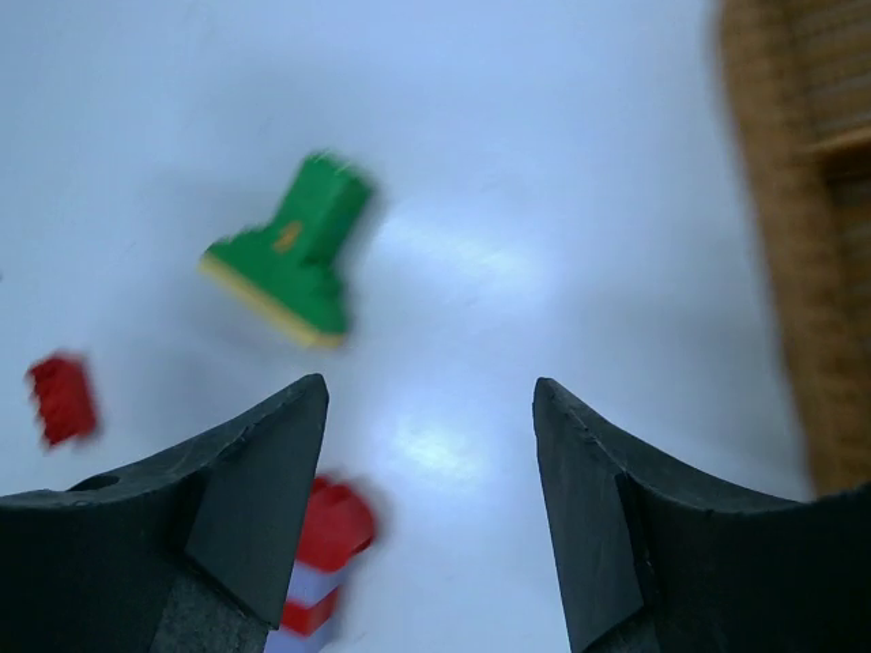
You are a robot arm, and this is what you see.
Asked to hand over the left-hand one of the two as seen in the picture, which would you give, the red lego at (x=61, y=391) or the green lego at (x=276, y=264)?
[a] the red lego [b] the green lego
=> [a]
Swiping the green lego at (x=276, y=264) away from the gripper: left or right, from the camera's view?
[a] right [b] left
=> [b]
